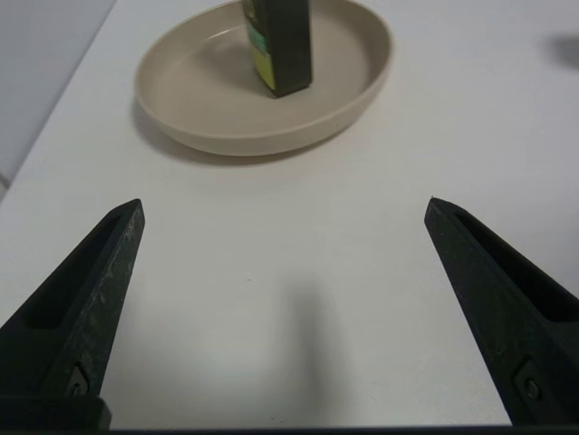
(1) Depth to the plate located at (x=207, y=121), please. Answer in inches. No need to be exact.
Solution: 13 inches.
(2) Let me know the depth of point (x=19, y=338). Answer in inches. No need to be exact.
Solution: 3 inches.
(3) Where along the depth axis is point (x=302, y=30), counting from the camera, in inches? No need to be exact.
Solution: 11 inches.
(4) Depth to point (x=360, y=149), please. Answer in inches. No need to be exact.
Solution: 11 inches.
(5) Could you estimate how far point (x=263, y=341) is from the camera, in inches? No need to be exact.
Solution: 8 inches.
(6) Am I right that point (x=577, y=141) is closer to the camera than point (x=187, y=32), or not? True or false?
Solution: True.
(7) depth of point (x=535, y=324)
Answer in inches. No need to be exact.
Solution: 3 inches.
